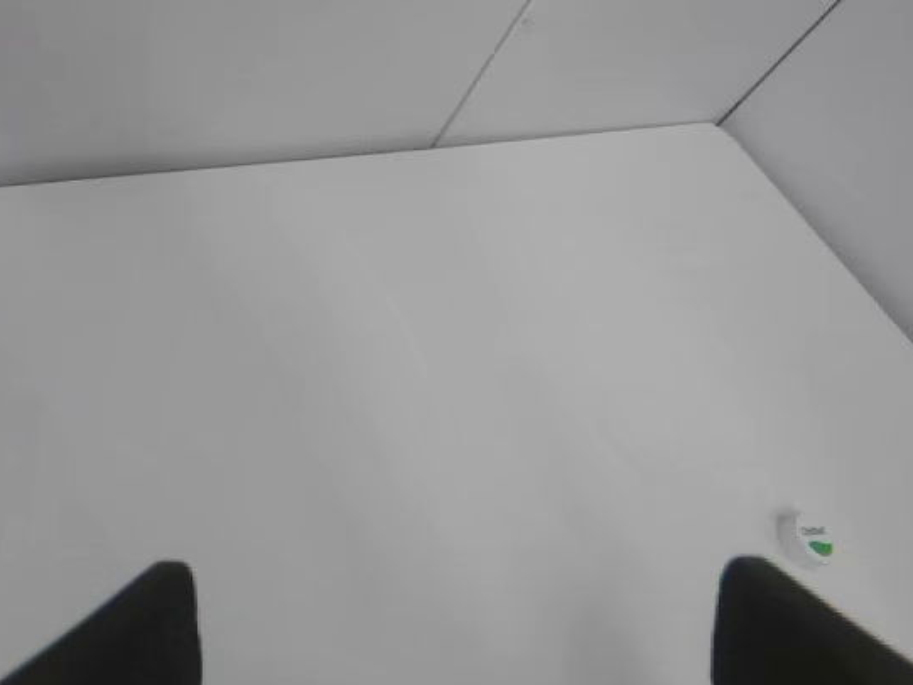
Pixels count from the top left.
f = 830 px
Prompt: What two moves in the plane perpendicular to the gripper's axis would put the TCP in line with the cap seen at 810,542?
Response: Right: 20.5 cm; down: 18.5 cm

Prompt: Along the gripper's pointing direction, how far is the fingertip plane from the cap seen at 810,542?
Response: About 30.9 cm

